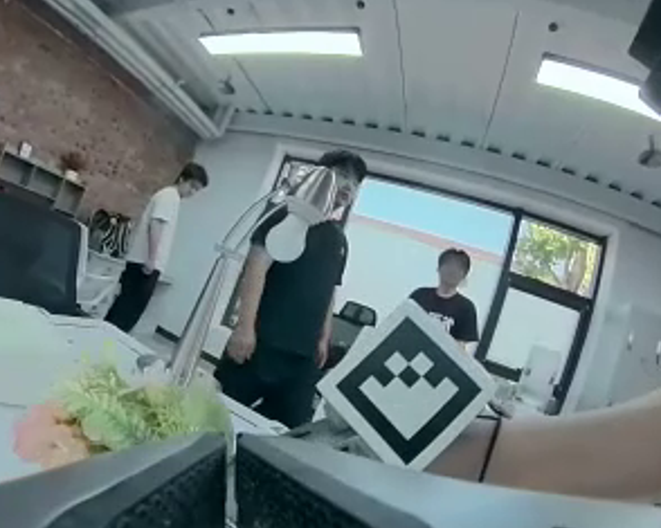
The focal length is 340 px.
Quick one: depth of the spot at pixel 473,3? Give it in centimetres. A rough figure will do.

Depth: 169 centimeters.

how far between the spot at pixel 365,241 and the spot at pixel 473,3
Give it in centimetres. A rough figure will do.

~227 centimeters

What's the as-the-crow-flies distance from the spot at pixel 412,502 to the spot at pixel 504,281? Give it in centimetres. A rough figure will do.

353 centimeters

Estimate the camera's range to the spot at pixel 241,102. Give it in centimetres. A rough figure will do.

356 centimeters, roughly.

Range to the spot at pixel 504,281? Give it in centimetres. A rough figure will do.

Depth: 322 centimeters.

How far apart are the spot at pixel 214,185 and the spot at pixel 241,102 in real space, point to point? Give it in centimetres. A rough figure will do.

~102 centimeters

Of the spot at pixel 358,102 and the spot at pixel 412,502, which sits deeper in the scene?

The spot at pixel 358,102.

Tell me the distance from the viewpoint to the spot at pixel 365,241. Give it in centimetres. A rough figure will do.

Approximately 353 centimeters.

